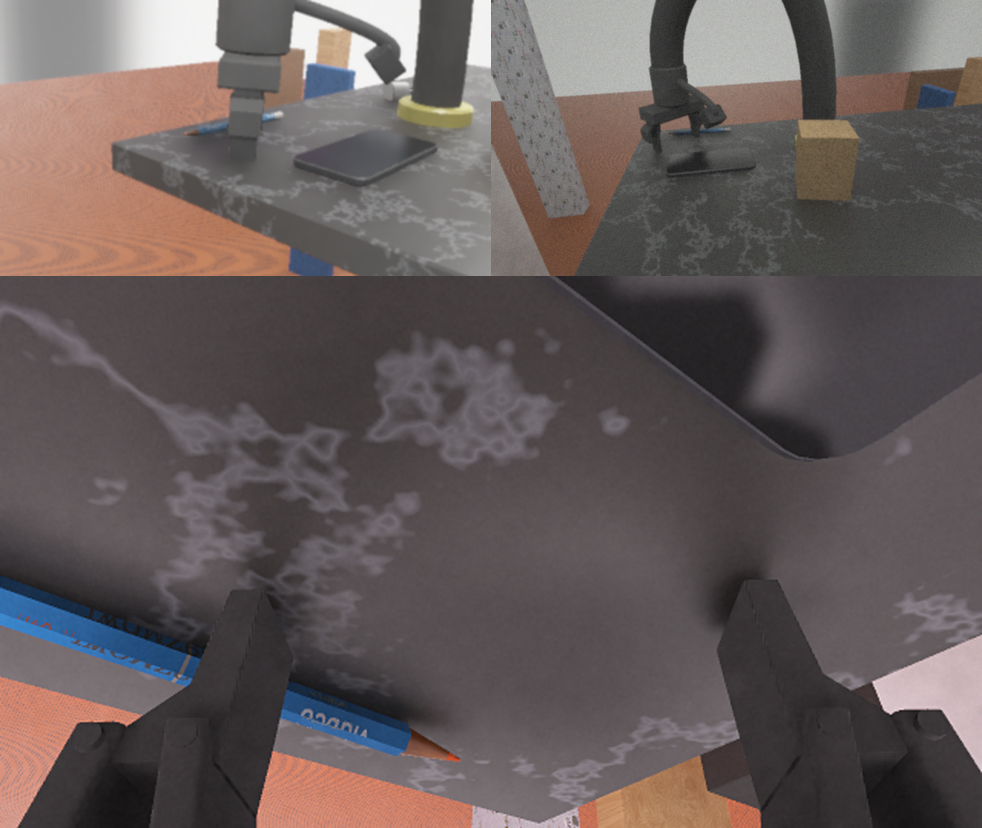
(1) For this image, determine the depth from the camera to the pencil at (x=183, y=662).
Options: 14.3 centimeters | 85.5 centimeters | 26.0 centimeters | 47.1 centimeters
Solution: 14.3 centimeters
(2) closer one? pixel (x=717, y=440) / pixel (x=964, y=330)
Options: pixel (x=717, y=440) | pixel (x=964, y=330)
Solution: pixel (x=964, y=330)
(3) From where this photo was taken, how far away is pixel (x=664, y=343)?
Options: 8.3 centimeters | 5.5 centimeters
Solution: 8.3 centimeters
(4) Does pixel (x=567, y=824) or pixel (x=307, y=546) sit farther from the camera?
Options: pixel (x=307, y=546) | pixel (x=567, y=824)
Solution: pixel (x=567, y=824)
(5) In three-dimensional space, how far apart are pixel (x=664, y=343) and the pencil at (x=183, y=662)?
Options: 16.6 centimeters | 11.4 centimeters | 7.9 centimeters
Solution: 11.4 centimeters
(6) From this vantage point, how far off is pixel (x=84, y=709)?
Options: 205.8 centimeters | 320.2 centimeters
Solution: 205.8 centimeters
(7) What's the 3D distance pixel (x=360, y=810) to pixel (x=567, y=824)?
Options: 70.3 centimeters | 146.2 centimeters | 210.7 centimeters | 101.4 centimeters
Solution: 146.2 centimeters
